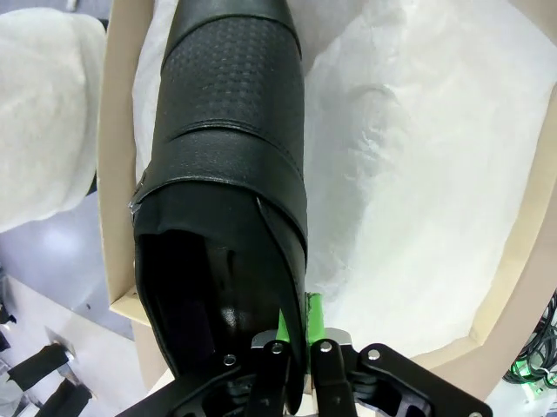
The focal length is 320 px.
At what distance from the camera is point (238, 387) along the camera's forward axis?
94 mm

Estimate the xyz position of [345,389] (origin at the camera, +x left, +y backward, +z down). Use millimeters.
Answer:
(-19, -79, 50)

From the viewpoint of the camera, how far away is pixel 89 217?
5.369ft

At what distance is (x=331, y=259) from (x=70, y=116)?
1.301 feet

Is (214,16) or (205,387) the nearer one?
(205,387)

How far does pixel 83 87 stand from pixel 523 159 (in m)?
0.557

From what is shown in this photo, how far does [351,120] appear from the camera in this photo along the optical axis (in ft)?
0.593

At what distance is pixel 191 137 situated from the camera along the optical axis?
0.104 m

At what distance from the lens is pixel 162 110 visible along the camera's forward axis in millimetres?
121

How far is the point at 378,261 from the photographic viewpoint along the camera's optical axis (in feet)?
0.711

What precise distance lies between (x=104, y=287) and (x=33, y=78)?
1.853 metres

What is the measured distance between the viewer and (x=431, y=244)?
233 mm

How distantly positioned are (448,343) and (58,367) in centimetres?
327.3

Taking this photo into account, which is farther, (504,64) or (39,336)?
(39,336)

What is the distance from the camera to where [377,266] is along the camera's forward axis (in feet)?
0.716

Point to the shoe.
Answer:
[227, 147]

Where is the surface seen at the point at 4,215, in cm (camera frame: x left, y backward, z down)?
(36.7, -30.9, -0.1)

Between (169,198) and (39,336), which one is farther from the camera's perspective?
(39,336)
